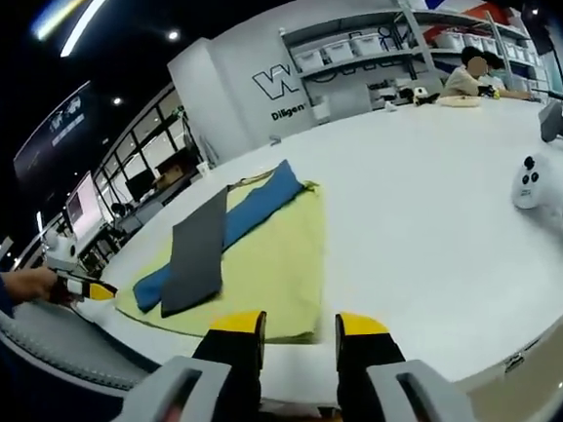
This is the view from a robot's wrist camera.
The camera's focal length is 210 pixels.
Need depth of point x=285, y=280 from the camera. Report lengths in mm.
172 mm.

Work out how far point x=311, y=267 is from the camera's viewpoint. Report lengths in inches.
6.8 in.

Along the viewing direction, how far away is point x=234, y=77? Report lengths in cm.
243.9 cm.

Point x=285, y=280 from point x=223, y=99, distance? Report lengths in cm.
284.1 cm.

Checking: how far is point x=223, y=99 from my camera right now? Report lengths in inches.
94.9 in.

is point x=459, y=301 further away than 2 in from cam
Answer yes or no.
Yes.

